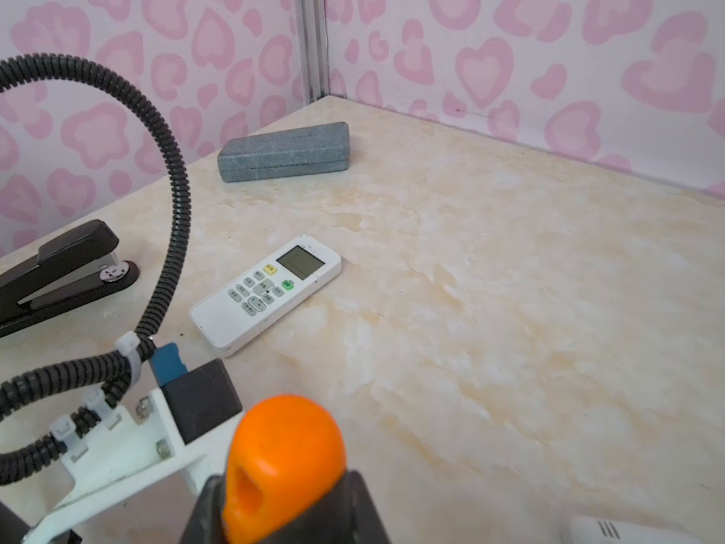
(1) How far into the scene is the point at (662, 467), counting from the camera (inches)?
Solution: The camera sees the point at (662, 467) at a depth of 9.7 inches.
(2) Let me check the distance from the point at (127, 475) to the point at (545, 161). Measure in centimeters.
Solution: The point at (127, 475) and the point at (545, 161) sit about 47.3 centimeters from each other.
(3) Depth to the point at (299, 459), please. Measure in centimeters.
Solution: Along the camera's viewing axis, the point at (299, 459) is 7.0 centimeters out.
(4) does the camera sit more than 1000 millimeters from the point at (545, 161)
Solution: No.
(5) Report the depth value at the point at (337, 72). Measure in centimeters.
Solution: In this image, the depth of the point at (337, 72) is roughly 68.8 centimeters.
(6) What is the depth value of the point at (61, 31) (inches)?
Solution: In this image, the depth of the point at (61, 31) is roughly 16.2 inches.
